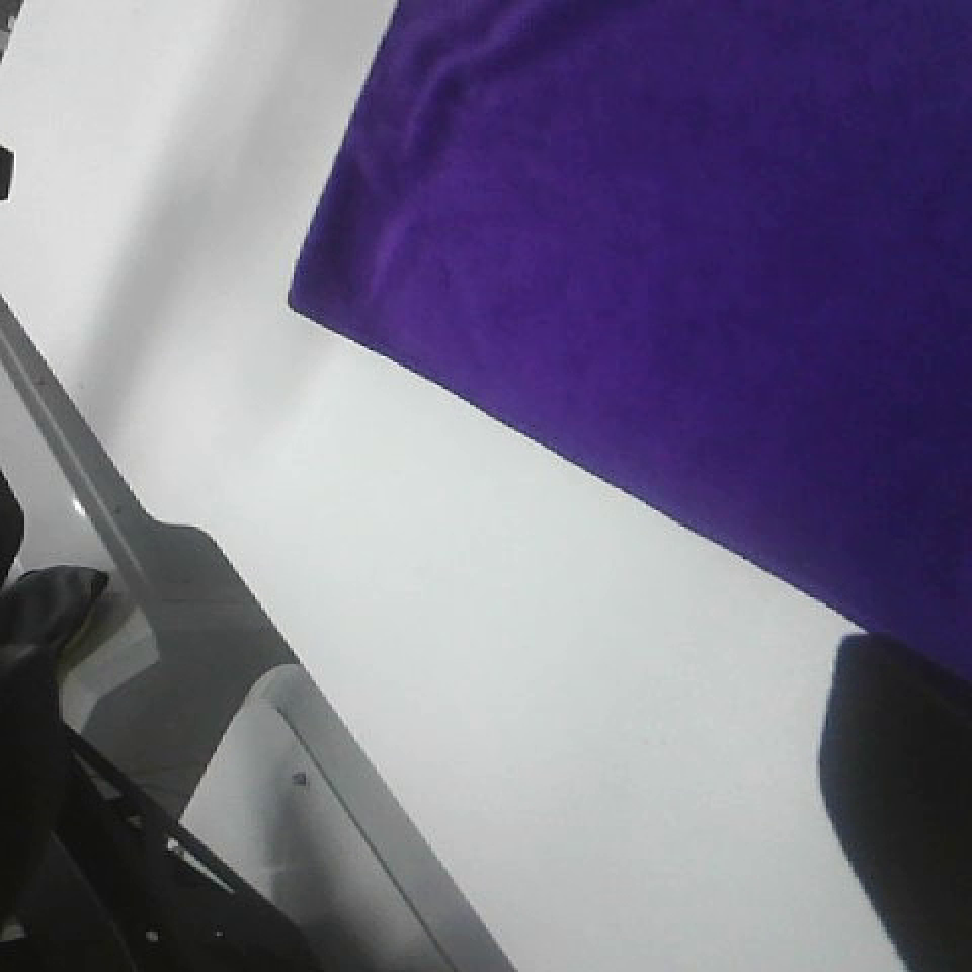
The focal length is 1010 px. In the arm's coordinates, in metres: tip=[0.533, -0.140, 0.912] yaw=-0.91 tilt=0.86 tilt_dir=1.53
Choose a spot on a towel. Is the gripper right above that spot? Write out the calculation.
Towel: at (762, 264)
Spot straight below the gripper: (871, 660)
Error right in the picture ≈ -0.020 m
Error up in the picture ≈ 0.101 m
Picture right, in the arm's axes = (cos(yaw), sin(yaw)) = (cos(-0.91), sin(-0.91)) = (0.614, -0.790)
Picture up, in the arm's axes = (-sin(yaw), cos(yaw)) = (0.790, 0.614)
Move = error right × picture right + error up × picture up = -0.020 × (0.614, -0.790) + 0.101 × (0.790, 0.614) = (0.068, 0.078) m
Target = tip + move = (0.533, -0.140) + (0.068, 0.078) = (0.601, -0.062) m
Distance to move = √(0.068² + 0.078²) = 0.103 m
Lined up (within 0.02 m)? 0.103 ≥ 0.02, so no
